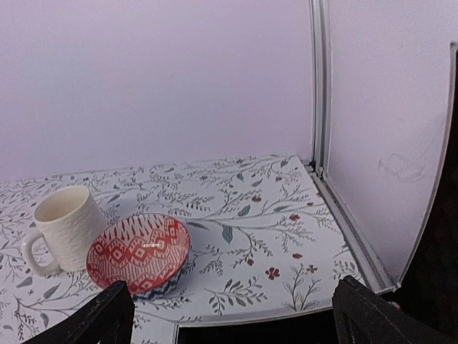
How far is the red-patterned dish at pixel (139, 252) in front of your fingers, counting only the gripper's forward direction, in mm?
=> Around 146 mm
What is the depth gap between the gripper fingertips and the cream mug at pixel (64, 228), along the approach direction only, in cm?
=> Around 12.6 cm
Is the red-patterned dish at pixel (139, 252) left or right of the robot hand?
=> Left
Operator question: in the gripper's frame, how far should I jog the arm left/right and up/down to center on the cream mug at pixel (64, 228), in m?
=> Left 0.198 m, down 0.077 m
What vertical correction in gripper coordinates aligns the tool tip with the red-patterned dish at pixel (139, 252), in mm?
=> Down 123 mm
